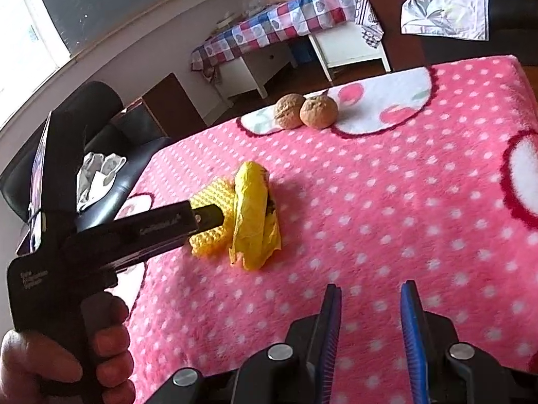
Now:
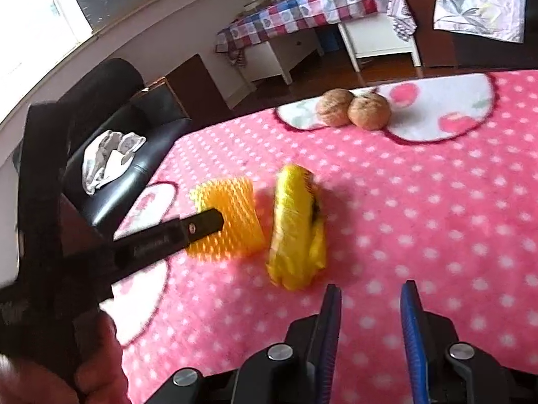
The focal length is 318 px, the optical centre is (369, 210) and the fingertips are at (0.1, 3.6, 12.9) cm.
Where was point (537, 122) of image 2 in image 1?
[472, 105]
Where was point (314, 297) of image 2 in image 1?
[265, 276]
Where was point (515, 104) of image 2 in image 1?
[452, 91]
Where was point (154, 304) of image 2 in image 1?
[133, 300]
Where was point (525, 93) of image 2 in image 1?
[462, 80]
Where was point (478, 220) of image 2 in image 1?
[409, 197]
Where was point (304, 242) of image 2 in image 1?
[260, 231]
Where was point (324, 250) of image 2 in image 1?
[277, 237]
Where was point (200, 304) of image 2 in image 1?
[171, 294]
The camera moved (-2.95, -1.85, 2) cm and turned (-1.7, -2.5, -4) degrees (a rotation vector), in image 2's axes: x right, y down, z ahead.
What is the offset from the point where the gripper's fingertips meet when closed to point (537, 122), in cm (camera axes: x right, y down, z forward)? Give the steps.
Match in image 1: (472, 105)
Lens distortion: too large to triangulate
Estimated depth ≈ 21.6 cm
Right of the camera ≈ 13.1 cm
Down from the camera ≈ -6.9 cm
From the fingertips = (right, down, depth) − fingertips = (13.1, -6.9, 21.6) − (0.1, 3.6, 12.9) = (13.0, -10.5, 8.7) cm
Between the fingers? no
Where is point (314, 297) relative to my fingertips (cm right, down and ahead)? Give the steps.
Match in image 1: (265, 276)
Lens distortion: small
With the camera's turn undone = (265, 276) rotated by (1.7, 2.5, 4) degrees = (277, 259)
Shift in y = 259 − 297 = -38 px
Pixels from centre = 259 − 210 = 49 px
Depth = (focal length × move down − pixels from centre × move ahead) ÷ shift = (318 × (-1.85) − 49 × 2) ÷ (-38) = (-588.3 − 98) ÷ (-38) = -686.3 ÷ (-38) = 18.1 cm
Right of the camera ≈ -3.3 cm
Down from the camera ≈ 5.1 cm
From the fingertips = (right, down, depth) − fingertips = (-3.3, 5.1, 18.1) − (0.1, 3.6, 12.9) = (-3.4, 1.5, 5.2) cm
Between the fingers? no
